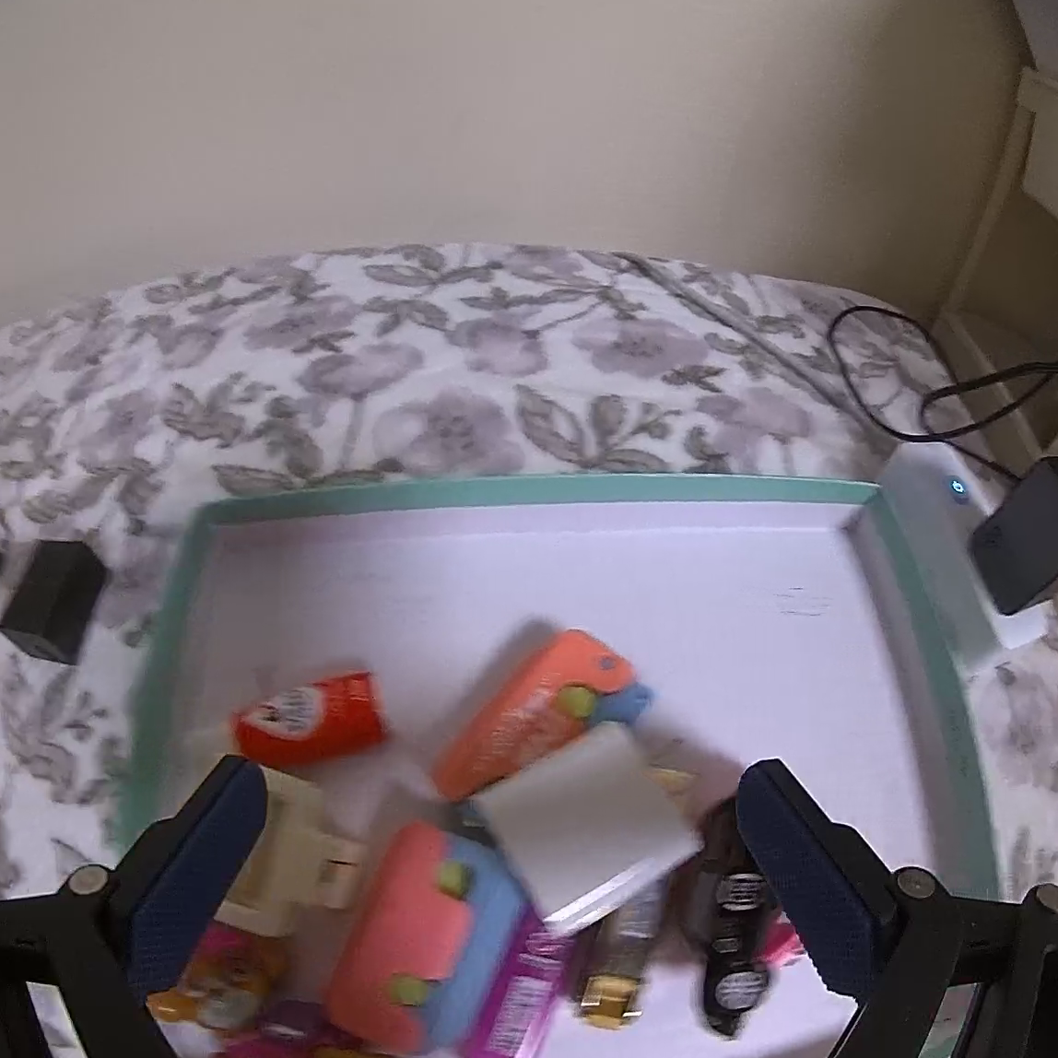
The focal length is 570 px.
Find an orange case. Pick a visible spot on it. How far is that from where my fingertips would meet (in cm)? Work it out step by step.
Where the fingertips would meet: at (501, 749), depth ≈ 12.9 cm
Orange case: at (524, 724), depth ≈ 16.5 cm
Forward = object depth − fingertip depth = 16.5 − 12.9 = 3.6 cm
Right of the fingertips ≈ 0.7 cm
Down from the fingertips ≈ 0.2 cm
Total distance = √(forward² + right² + down²) = √(3.6² + 0.7² + 0.2²) = 3.7 cm
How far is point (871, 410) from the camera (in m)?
0.27
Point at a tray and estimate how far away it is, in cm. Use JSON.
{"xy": [770, 607], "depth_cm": 20.7}
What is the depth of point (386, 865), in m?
0.15
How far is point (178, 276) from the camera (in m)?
0.38
